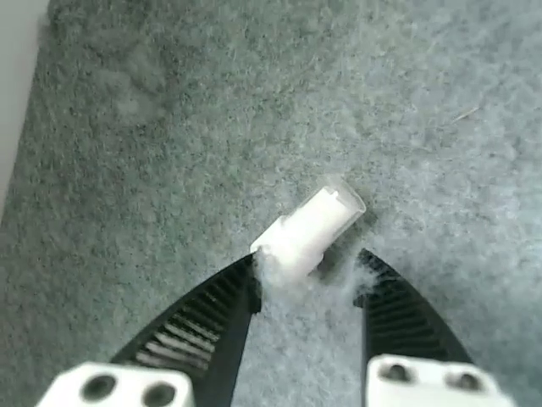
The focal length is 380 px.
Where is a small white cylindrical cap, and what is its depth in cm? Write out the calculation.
Location: (310, 230)
Opposite edges: (278, 261), (351, 187)
Size in the image = sqrt((351 - 278)**2 + (261 - 187)**2) = 104 px
Physical size ~ 3.8 cm
Distance = focal length * physical size / size in the image = 380 * 3.8 / 104 = 13.9 cm
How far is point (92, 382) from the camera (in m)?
0.075
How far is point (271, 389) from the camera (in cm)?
17.3
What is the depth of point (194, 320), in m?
0.101
